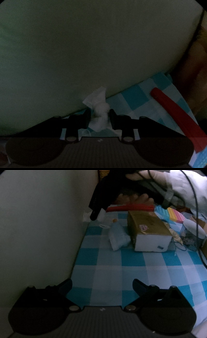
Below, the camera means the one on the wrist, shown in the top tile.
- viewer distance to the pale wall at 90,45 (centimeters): 9.2
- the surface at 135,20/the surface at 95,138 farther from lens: surface at 135,20
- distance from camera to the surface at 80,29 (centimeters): 7.2
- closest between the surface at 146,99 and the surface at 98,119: surface at 98,119
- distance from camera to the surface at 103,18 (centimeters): 7.1
